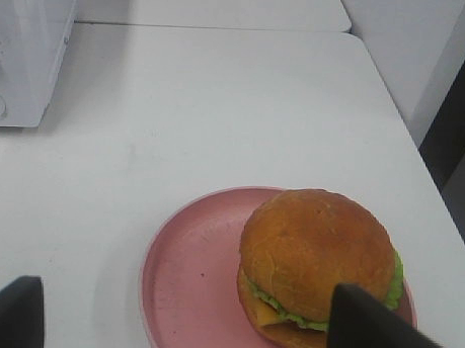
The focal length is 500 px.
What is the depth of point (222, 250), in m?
0.423
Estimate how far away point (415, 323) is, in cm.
37.1
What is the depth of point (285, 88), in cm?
60.5
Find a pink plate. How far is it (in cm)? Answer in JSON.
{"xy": [192, 305], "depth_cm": 38.7}
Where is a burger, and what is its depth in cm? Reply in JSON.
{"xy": [316, 253], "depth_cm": 30.0}
